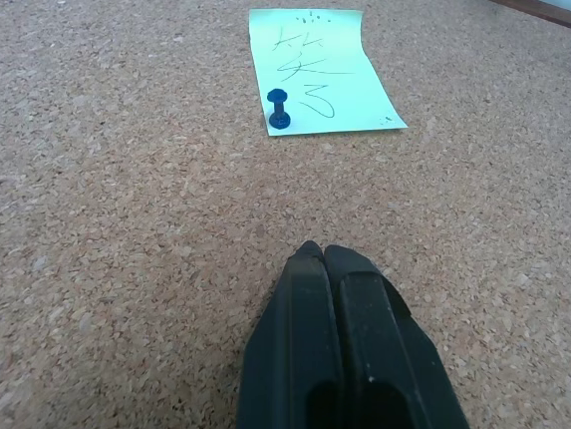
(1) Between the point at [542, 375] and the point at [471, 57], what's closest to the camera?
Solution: the point at [542, 375]
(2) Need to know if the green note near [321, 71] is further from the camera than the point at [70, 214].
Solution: yep
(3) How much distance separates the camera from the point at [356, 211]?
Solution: around 119 mm
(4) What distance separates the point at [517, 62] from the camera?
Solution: around 190 mm
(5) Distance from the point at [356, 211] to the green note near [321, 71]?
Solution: around 74 mm
